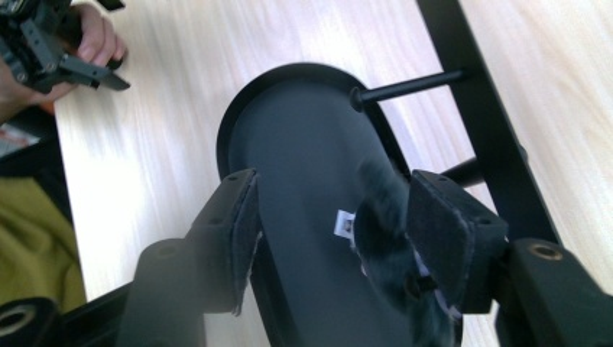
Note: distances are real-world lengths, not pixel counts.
The segment joining the spot at pixel (513, 291) and the spot at pixel (26, 44) has a length of 12 inches.
The segment joining the spot at pixel (206, 158) and the spot at pixel (194, 51) has a length of 5 inches.
The segment joining the spot at pixel (45, 132) and the spot at pixel (414, 145) has a length of 23 inches.
The spot at pixel (45, 132) is more remote from the camera than the spot at pixel (120, 42) by 8 inches.
Checking the spot at pixel (513, 291) against the spot at pixel (414, 145), the farther from the camera turns out to be the spot at pixel (414, 145).
From the viewpoint of this photo, the spot at pixel (26, 44) is 9 inches away.
The distance from the camera to the spot at pixel (206, 158) comes out to 12 inches.
